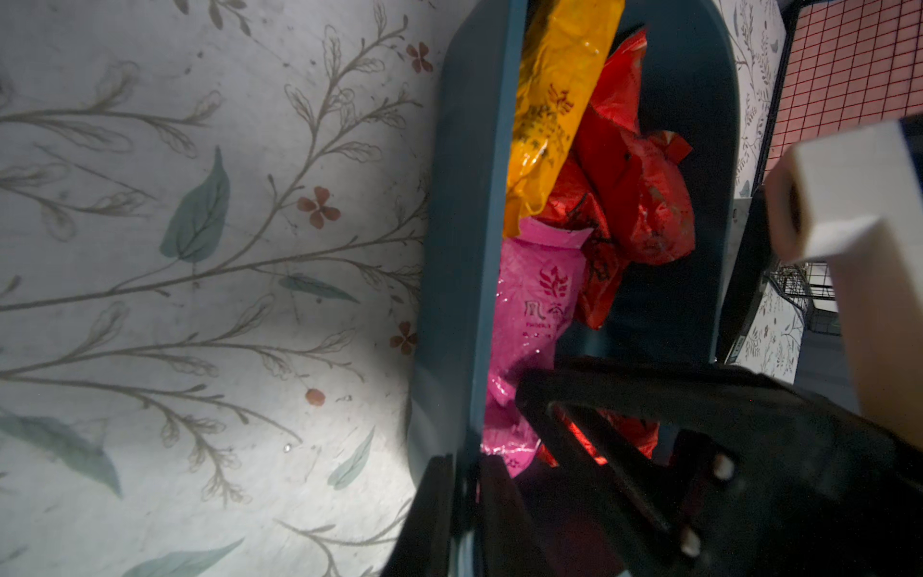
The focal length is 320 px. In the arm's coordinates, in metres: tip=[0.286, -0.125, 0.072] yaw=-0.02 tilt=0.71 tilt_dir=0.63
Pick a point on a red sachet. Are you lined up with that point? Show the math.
Red sachet: at (572, 211)
Spot straight below the gripper: (385, 402)
Error right in the image ~ 0.069 m
Error up in the image ~ 0.078 m
Image right, in the arm's axes = (cos(yaw), sin(yaw)) = (cos(-0.02), sin(-0.02)) = (1.000, -0.020)
Image up, in the arm's axes = (-sin(yaw), cos(yaw)) = (0.020, 1.000)
Move = error right * image right + error up * image up = 0.069 * (1.000, -0.020) + 0.078 * (0.020, 1.000) = (0.071, 0.077) m
New position = tip + move = (0.286, -0.125) + (0.071, 0.077) = (0.357, -0.048) m
Distance to move = sqrt(0.071**2 + 0.077**2) = 0.105 m
Lined up (within 0.02 m)? 0.105 >= 0.02, so no
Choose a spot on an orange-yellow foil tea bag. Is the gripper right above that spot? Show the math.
Orange-yellow foil tea bag: at (572, 29)
Spot straight below the gripper: (385, 402)
Error right in the image ~ 0.037 m
Error up in the image ~ 0.126 m
Image right, in the arm's axes = (cos(yaw), sin(yaw)) = (cos(-0.02), sin(-0.02)) = (1.000, -0.020)
Image up, in the arm's axes = (-sin(yaw), cos(yaw)) = (0.020, 1.000)
Move = error right * image right + error up * image up = 0.037 * (1.000, -0.020) + 0.126 * (0.020, 1.000) = (0.040, 0.125) m
New position = tip + move = (0.286, -0.125) + (0.040, 0.125) = (0.326, 0.000) m
Distance to move = sqrt(0.040**2 + 0.125**2) = 0.131 m
Lined up (within 0.02 m)? 0.131 >= 0.02, so no
